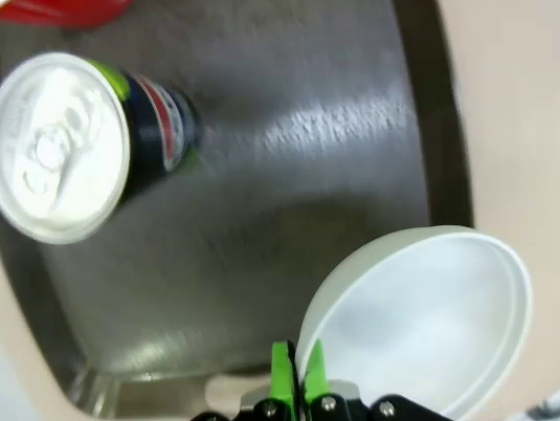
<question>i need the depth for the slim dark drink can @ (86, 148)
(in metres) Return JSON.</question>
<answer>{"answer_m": 0.09}</answer>
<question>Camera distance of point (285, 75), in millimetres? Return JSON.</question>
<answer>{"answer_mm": 201}</answer>
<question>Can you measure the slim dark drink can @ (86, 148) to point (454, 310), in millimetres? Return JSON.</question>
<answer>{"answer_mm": 152}</answer>
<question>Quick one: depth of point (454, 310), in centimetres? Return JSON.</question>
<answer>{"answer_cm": 15}</answer>
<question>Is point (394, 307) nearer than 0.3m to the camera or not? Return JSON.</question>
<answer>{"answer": true}</answer>
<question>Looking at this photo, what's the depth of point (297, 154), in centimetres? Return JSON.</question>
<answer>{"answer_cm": 21}</answer>
